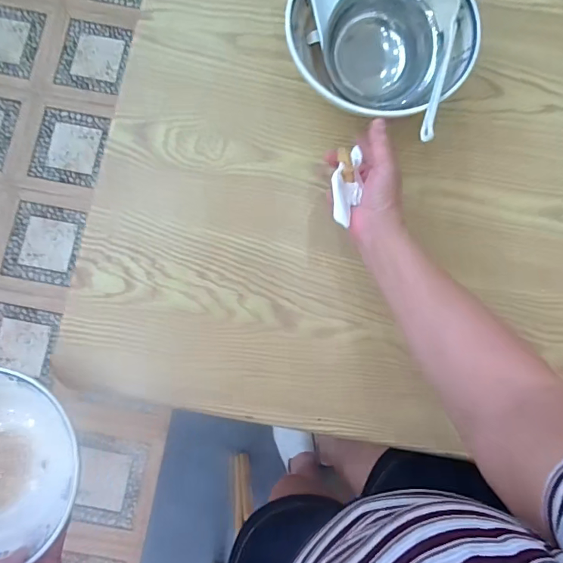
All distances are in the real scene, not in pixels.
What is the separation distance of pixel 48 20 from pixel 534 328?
59.67 inches

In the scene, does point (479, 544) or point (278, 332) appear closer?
point (479, 544)

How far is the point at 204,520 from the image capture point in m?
1.209

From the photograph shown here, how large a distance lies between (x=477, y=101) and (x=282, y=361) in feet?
1.394

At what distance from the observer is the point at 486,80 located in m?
0.582

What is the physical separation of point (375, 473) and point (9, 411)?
0.504 meters

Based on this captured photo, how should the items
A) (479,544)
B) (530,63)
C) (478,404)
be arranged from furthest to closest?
1. (530,63)
2. (478,404)
3. (479,544)

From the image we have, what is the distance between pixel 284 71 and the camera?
0.557 meters

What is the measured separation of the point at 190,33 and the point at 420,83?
0.301 metres

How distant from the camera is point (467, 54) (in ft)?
1.605

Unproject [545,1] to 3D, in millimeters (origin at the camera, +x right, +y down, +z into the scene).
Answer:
(365, -387, 600)

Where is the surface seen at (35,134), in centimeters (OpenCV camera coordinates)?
(-72.6, -43.7, 126.2)

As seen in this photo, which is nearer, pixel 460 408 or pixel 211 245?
pixel 460 408

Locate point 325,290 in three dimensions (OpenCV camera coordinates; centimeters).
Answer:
(5.3, 1.1, 53.7)

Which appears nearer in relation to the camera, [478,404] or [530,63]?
[478,404]

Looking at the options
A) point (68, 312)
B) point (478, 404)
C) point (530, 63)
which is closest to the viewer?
point (478, 404)

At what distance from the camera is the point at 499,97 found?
22.96 inches

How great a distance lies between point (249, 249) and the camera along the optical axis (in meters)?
0.538

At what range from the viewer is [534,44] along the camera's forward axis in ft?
1.947

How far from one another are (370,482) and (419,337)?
0.373 m

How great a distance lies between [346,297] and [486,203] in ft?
0.719

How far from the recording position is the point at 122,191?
0.530 meters

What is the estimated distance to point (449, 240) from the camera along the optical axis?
0.545m
